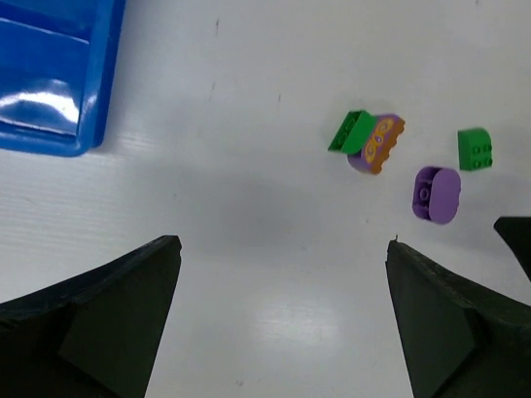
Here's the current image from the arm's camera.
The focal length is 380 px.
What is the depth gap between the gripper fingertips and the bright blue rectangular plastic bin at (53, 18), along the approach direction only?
8.7 in ahead.
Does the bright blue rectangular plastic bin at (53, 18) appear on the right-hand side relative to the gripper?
No
